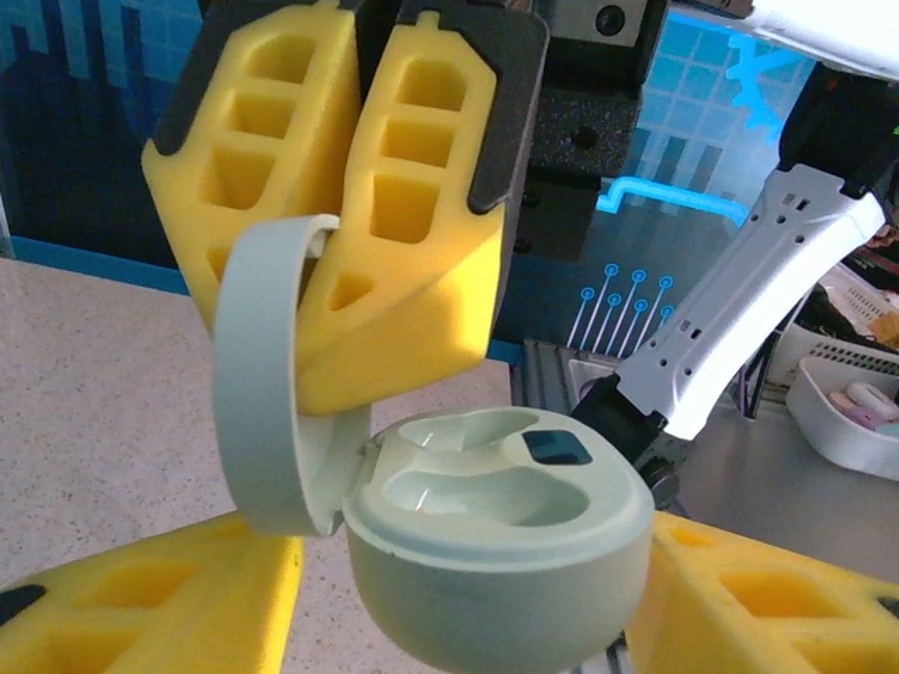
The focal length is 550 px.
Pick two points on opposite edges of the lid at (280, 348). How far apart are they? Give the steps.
Real size ≈ 3.7 cm
Endpoints: (261, 224), (310, 533)
Apparent size = √((310 - 261)² + (533 - 224)²) = 313 px
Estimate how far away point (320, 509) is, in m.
0.070
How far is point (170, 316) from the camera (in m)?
0.633
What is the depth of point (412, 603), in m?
0.062
